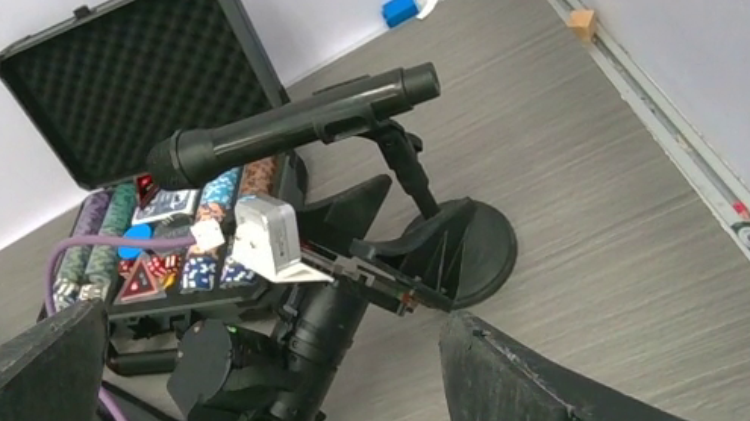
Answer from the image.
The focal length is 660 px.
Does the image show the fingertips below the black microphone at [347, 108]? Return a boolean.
True.

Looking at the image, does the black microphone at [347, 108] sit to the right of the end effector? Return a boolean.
True

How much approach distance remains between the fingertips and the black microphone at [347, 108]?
11.2 inches.

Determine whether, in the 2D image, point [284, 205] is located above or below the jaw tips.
Above.

